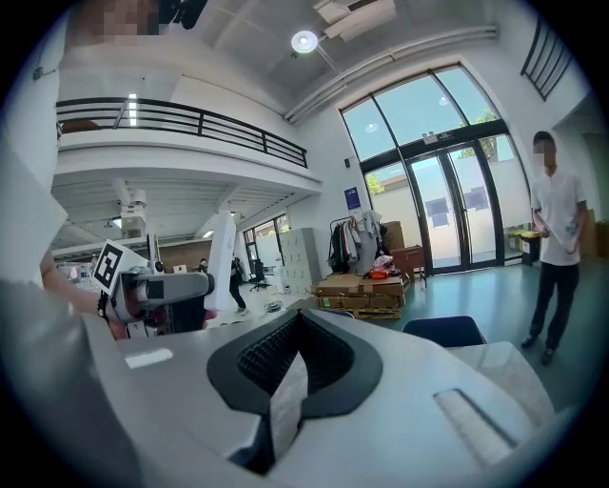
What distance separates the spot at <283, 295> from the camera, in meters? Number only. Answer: 3.712
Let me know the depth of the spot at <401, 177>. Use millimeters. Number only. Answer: 2439
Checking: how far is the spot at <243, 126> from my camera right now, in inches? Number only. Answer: 87.0
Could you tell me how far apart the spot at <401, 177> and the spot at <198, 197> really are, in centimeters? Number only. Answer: 418.4
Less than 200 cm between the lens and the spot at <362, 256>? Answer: no
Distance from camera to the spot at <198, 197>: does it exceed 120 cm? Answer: yes
